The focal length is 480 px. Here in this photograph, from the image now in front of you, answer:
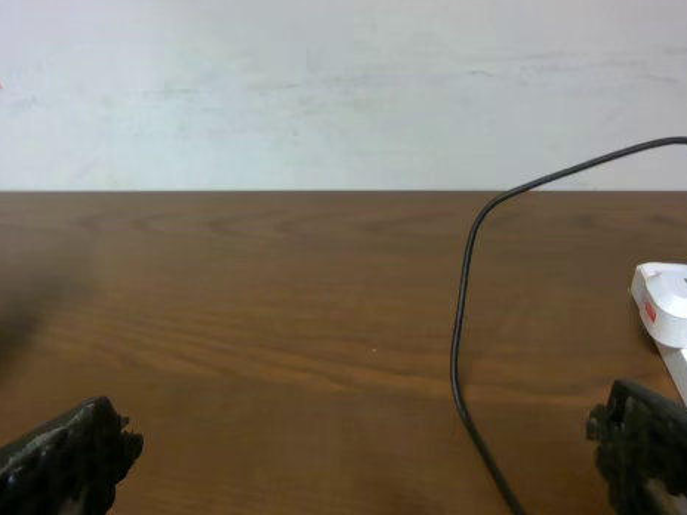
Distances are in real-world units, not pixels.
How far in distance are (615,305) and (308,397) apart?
24.9cm

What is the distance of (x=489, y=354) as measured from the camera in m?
0.343

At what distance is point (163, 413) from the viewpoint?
332 mm

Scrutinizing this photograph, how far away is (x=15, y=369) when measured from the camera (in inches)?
15.44

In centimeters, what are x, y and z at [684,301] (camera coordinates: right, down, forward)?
(21.3, 2.7, 29.4)

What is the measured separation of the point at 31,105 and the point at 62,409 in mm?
525

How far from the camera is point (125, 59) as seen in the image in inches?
24.27

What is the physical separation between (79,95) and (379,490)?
2.136 ft

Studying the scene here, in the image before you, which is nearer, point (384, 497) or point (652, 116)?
point (384, 497)

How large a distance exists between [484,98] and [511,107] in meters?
0.032

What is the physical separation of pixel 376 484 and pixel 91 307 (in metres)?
0.334

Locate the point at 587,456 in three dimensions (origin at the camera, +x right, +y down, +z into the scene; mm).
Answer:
(137, 112, 266)

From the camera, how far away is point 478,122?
0.563 meters

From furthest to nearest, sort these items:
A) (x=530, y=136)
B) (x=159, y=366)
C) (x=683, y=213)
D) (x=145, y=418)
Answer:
(x=530, y=136) → (x=683, y=213) → (x=159, y=366) → (x=145, y=418)

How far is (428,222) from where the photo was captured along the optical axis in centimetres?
53.0

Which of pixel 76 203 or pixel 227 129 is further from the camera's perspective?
pixel 76 203

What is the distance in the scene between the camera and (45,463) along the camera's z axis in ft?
0.246

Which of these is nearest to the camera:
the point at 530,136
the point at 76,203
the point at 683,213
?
the point at 683,213

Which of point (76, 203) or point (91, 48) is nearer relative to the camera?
point (91, 48)

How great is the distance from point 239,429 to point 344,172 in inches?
15.69

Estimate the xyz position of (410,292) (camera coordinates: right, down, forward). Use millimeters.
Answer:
(59, 30, 421)

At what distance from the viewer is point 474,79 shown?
540 mm

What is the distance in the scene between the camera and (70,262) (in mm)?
547
